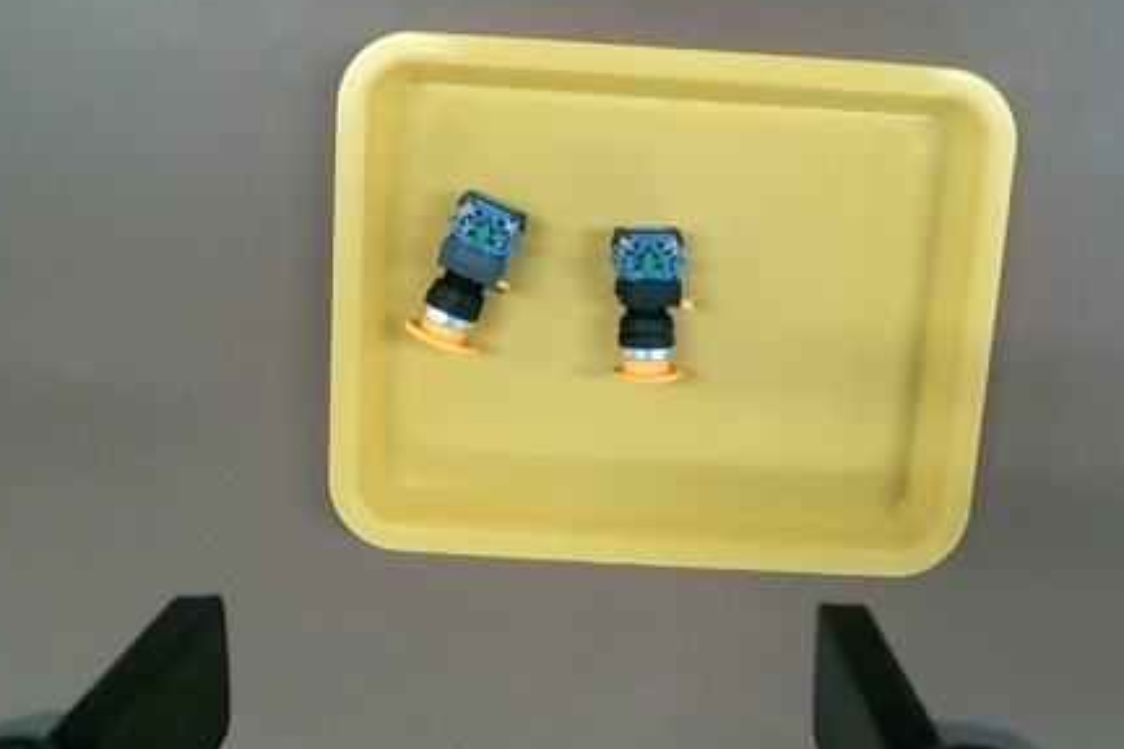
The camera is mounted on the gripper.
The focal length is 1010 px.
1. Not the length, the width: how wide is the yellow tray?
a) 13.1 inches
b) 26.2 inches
a
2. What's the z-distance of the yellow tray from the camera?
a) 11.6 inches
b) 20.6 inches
b
